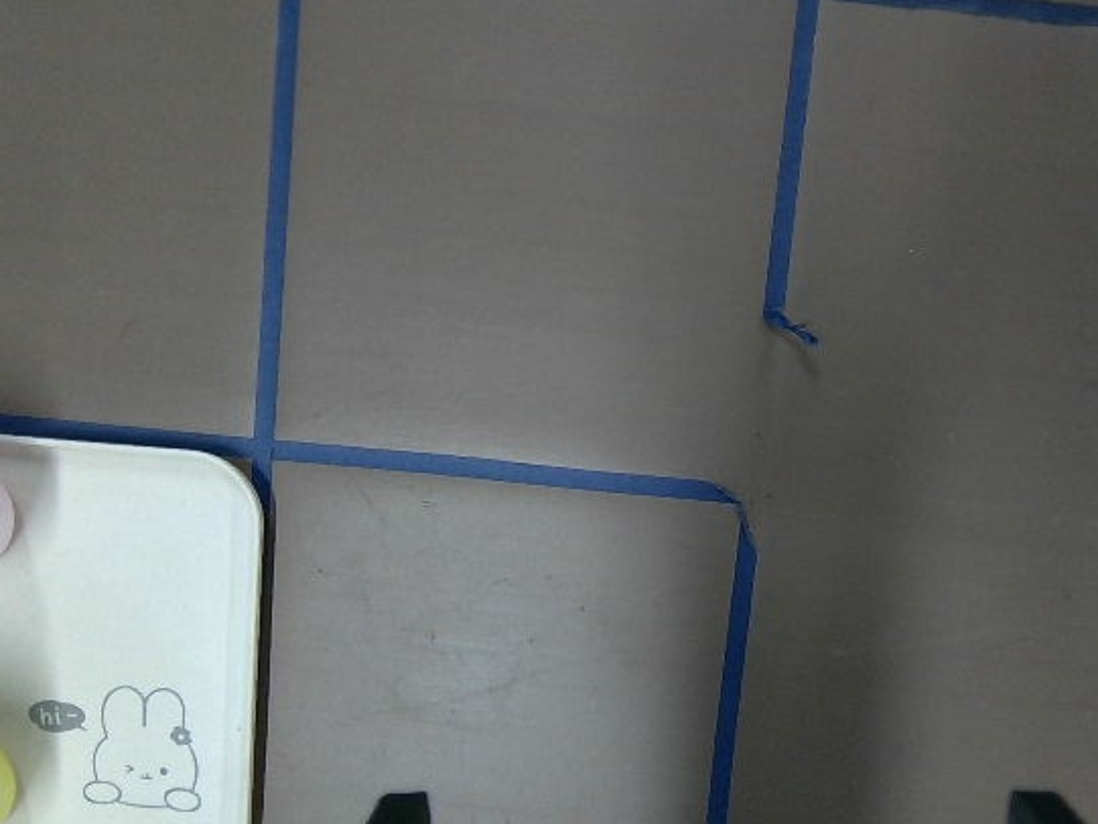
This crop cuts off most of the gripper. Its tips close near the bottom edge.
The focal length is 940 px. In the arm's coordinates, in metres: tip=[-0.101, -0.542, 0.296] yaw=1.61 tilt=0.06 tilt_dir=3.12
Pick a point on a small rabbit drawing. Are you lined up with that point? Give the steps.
Small rabbit drawing: at (147, 764)
Spot straight below the gripper: (683, 556)
Gap right in the image ~ -0.272 m
Gap up in the image ~ -0.101 m
Image right, in the arm's axes = (cos(yaw), sin(yaw)) = (cos(1.61), sin(1.61)) = (-0.039, 0.999)
Image up, in the arm's axes = (-sin(yaw), cos(yaw)) = (-0.999, -0.039)
Move = gap right * image right + gap up * image up = -0.272 * (-0.039, 0.999) + (-0.101) * (-0.999, -0.039) = (0.112, -0.268) m
New position = tip + move = (-0.101, -0.542) + (0.112, -0.268) = (0.011, -0.810) m
Length of the move = sqrt(0.112**2 + (-0.268)**2) = 0.290 m
Lined up (within 0.02 m)? 0.290 >= 0.02, so no
